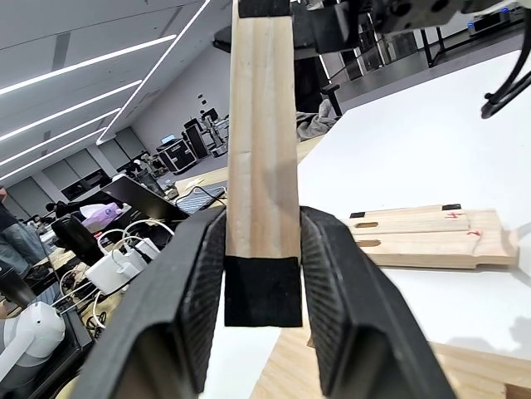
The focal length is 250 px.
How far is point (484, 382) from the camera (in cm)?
15.3
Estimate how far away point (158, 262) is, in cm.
6.5
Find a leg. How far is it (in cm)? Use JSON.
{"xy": [261, 125], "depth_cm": 10.3}
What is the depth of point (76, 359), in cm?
43.3
